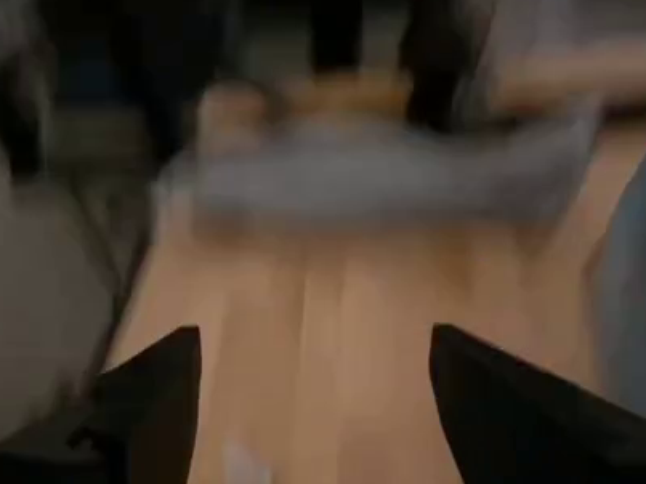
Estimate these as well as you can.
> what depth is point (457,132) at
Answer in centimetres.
68.3cm.
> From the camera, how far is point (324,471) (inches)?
16.9in.
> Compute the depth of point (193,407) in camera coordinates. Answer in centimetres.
9.3cm.
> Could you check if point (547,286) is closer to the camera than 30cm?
No.
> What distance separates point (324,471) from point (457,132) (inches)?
17.6in.
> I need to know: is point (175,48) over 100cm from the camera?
No.
